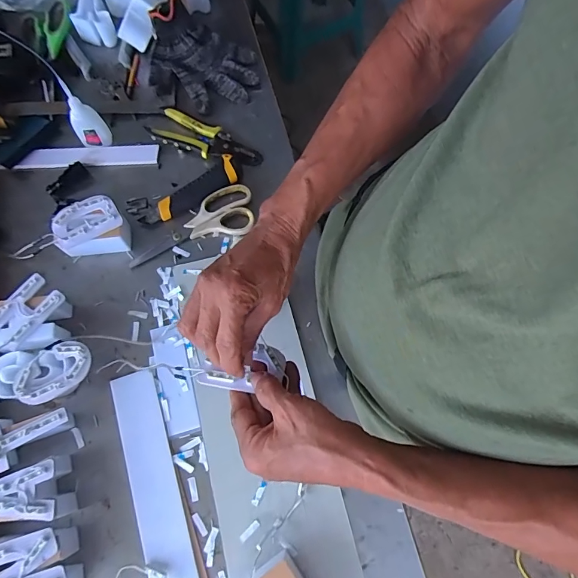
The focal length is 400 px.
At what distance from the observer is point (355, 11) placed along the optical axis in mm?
1555

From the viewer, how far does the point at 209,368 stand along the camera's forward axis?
1.267 ft

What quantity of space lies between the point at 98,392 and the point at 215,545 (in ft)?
0.736

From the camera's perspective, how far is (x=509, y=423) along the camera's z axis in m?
0.255

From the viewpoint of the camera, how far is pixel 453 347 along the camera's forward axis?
0.864 feet

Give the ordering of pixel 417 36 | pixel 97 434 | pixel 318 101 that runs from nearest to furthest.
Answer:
pixel 417 36 < pixel 97 434 < pixel 318 101

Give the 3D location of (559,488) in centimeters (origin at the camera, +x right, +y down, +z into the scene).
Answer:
(18.5, 13.6, 27.0)

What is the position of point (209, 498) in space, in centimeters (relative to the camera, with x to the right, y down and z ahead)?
(-8.9, 23.5, 45.0)

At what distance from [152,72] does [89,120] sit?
0.454 feet

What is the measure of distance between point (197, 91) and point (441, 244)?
52.1 cm

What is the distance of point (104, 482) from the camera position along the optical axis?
0.461 metres

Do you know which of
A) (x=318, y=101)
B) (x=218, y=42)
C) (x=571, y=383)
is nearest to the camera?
(x=571, y=383)

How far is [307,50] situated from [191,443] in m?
1.539

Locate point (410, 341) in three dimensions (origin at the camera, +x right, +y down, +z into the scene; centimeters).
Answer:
(8.5, 3.7, 28.1)

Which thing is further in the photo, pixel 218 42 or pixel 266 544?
pixel 218 42

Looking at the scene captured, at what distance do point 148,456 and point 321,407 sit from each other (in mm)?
255

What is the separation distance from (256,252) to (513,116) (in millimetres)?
204

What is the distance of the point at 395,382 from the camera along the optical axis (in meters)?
0.301

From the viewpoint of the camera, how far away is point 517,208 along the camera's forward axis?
0.217m

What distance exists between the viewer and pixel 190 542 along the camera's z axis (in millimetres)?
436

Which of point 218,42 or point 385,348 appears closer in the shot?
point 385,348

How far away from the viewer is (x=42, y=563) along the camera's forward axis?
1.287 feet

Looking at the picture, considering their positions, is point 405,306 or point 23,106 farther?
point 23,106
